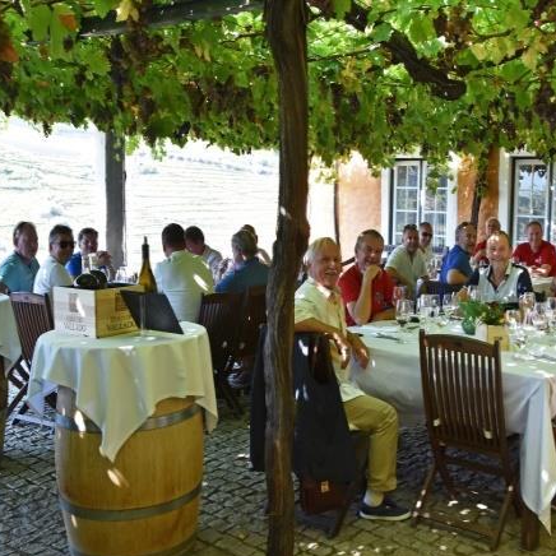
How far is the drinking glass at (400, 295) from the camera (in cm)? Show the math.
Opposite edges: (396, 285), (396, 309)
True size ~ 16.6 cm
Size in the image = 309 - 285 = 24 px
Focal length ~ 700 px
Depth = focal length * true size / size in the image = 700 * 16.6 / 24 = 484.2 cm
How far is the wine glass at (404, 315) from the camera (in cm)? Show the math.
Opposite edges: (405, 298), (404, 328)
True size ~ 19.4 cm
Size in the image = sqrt((405 - 404)**2 + (328 - 298)**2) = 30 px
Depth = focal length * true size / size in the image = 700 * 19.4 / 30 = 452.7 cm
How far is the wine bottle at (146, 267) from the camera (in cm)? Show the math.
Opposite edges: (144, 236), (154, 291)
True size ~ 33.1 cm
Size in the image = sqrt((154 - 144)**2 + (291 - 236)**2) = 56 px
Depth = focal length * true size / size in the image = 700 * 33.1 / 56 = 413.8 cm
